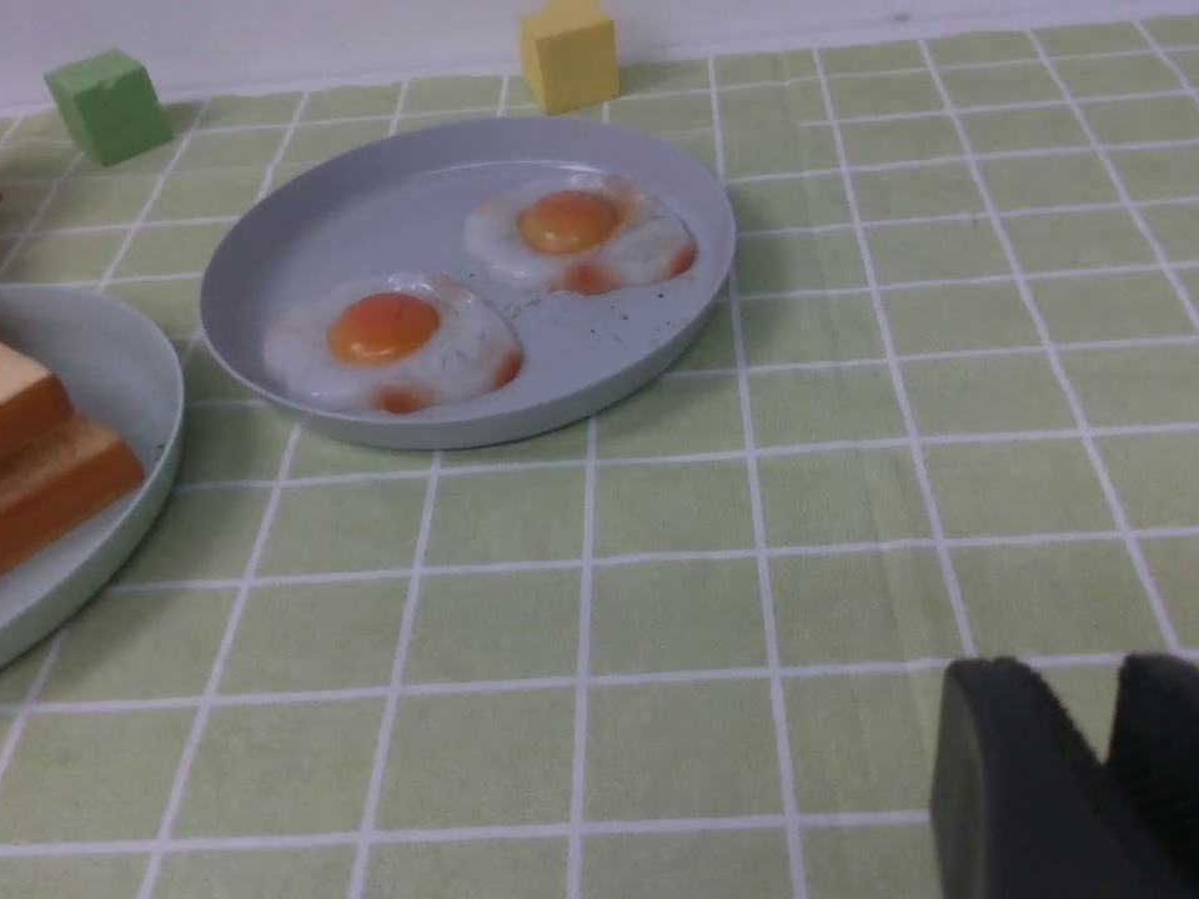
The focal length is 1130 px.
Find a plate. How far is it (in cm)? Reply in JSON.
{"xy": [366, 216], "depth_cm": 44.7}
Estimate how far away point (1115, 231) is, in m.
0.40
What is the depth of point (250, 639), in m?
0.30
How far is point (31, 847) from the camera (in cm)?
26.3
